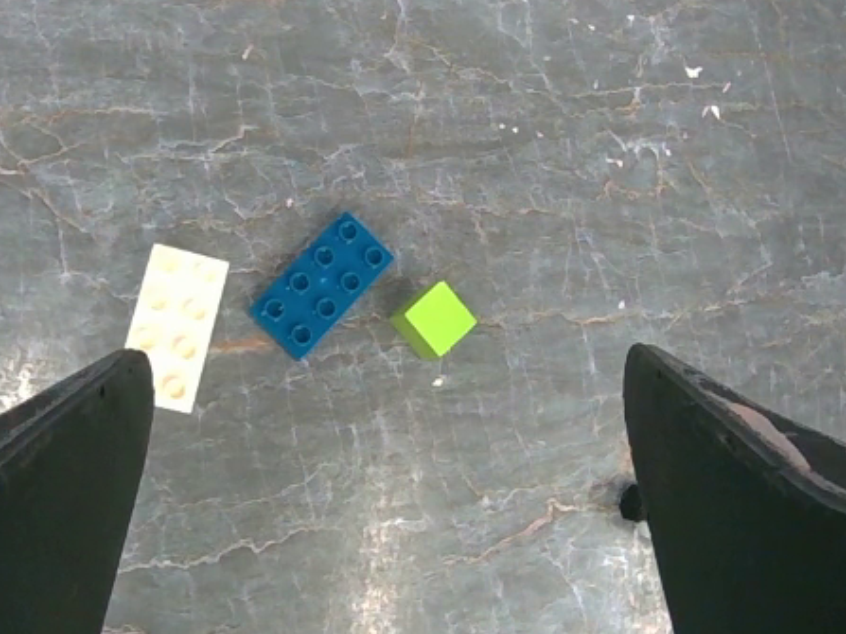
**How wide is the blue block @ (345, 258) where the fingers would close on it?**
about 0.031 m

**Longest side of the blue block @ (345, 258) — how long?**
about 0.063 m

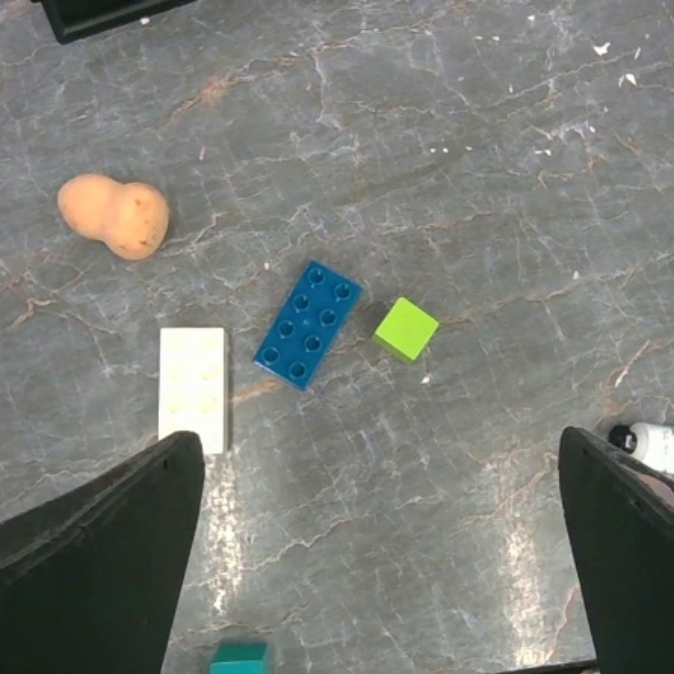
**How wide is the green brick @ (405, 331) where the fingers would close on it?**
about 0.025 m

